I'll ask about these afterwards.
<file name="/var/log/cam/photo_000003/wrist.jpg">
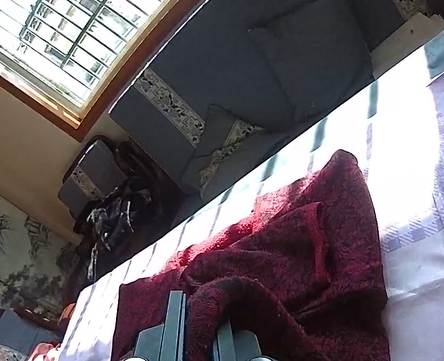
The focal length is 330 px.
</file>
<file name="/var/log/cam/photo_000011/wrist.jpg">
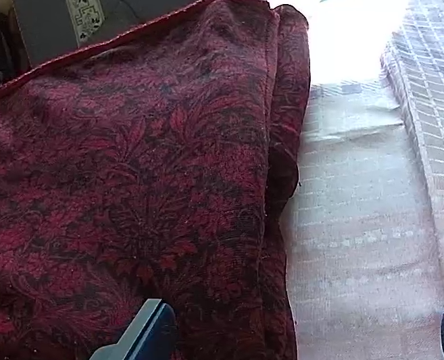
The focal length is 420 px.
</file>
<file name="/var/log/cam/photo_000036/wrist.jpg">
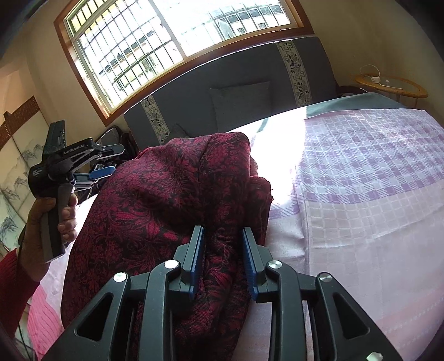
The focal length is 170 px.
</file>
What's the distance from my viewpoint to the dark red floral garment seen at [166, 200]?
about 130mm

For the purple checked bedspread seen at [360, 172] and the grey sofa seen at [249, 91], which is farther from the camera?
the grey sofa

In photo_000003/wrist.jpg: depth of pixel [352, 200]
about 296mm

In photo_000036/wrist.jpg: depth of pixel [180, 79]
about 956mm

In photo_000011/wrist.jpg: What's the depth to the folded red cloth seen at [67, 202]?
about 191mm

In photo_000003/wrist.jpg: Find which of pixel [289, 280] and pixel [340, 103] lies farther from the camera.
pixel [340, 103]

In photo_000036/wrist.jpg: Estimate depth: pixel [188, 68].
about 1028mm

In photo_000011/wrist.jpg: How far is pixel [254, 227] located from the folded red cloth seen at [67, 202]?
about 102mm

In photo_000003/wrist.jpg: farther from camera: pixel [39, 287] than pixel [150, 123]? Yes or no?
yes

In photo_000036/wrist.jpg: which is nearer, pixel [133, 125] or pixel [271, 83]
pixel [271, 83]

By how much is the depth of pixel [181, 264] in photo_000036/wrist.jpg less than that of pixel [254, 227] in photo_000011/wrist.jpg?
56mm

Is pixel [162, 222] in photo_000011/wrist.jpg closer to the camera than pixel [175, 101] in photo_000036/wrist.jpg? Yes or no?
yes

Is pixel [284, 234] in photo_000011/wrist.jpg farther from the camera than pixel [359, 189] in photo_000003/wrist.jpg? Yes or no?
no

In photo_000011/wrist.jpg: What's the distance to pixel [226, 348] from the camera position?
about 117mm

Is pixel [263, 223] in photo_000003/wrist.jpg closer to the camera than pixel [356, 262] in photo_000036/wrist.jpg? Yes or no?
no

